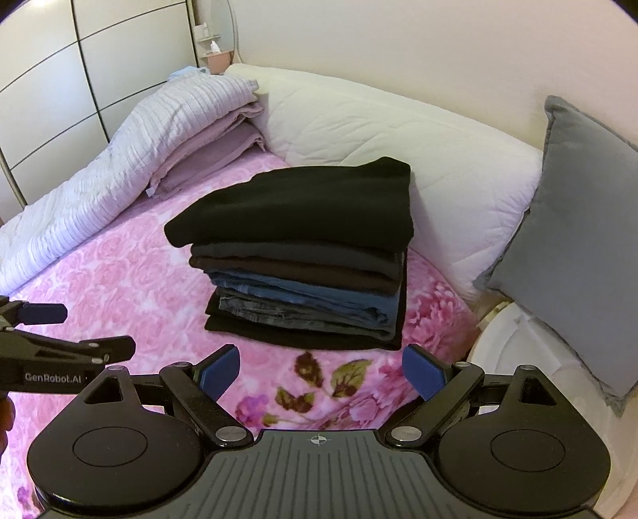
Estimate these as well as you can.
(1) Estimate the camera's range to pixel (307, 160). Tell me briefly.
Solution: Depth: 778 mm.
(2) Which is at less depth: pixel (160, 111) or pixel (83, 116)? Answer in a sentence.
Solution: Pixel (160, 111) is closer.
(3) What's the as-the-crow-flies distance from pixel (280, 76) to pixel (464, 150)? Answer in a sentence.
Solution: They're about 691 mm apart.
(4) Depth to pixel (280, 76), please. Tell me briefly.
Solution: Looks like 821 mm.
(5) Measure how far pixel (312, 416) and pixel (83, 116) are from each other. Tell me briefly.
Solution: About 2245 mm.
